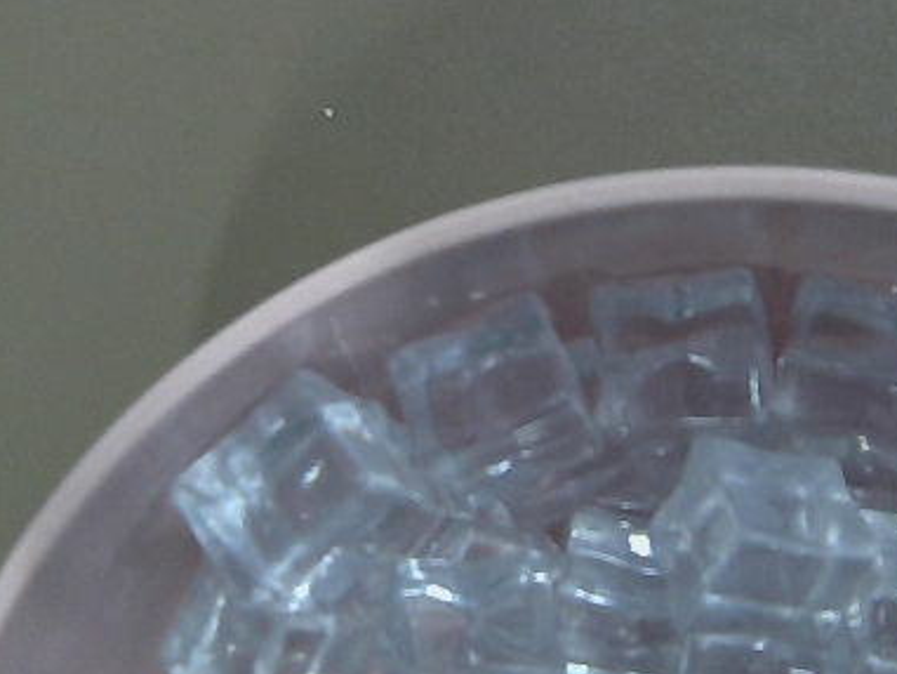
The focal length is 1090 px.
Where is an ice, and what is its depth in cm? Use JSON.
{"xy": [521, 460], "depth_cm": 16.9}
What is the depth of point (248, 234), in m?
0.23
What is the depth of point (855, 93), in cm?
20.8
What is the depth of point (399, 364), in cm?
16.4
